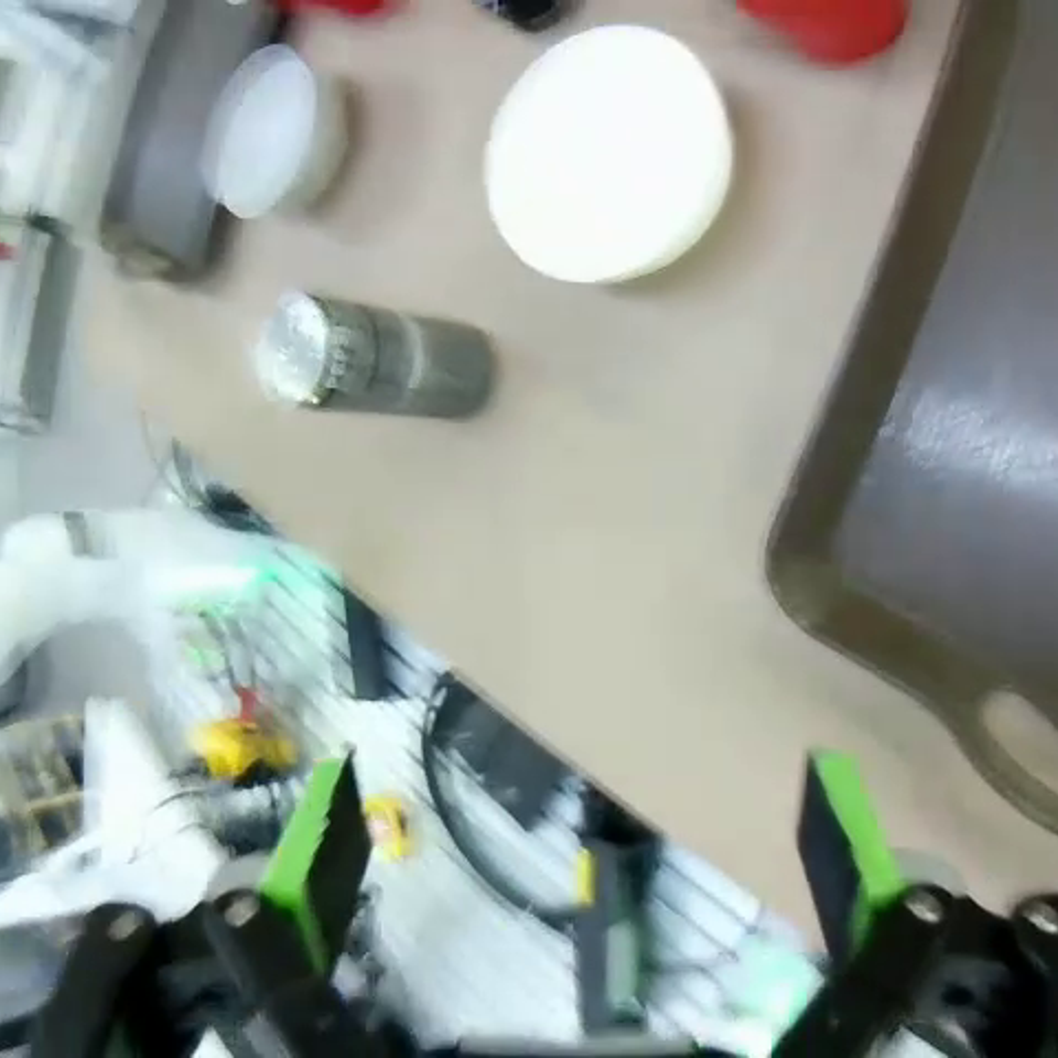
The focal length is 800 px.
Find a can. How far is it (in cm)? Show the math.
Pixel: (378, 360)
Edges: (367, 413), (384, 309)
Size in pixels = sqrt((384 - 367)^2 + (413 - 309)^2) = 105 px
Real size: about 4.9 cm
Distance = focal length * real size / size in pixels = 800 * 4.9 / 105 = 37.3 cm
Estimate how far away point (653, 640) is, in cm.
36.3
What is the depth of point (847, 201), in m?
0.293
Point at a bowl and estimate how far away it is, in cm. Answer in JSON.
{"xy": [609, 150], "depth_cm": 31.9}
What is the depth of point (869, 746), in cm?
30.3
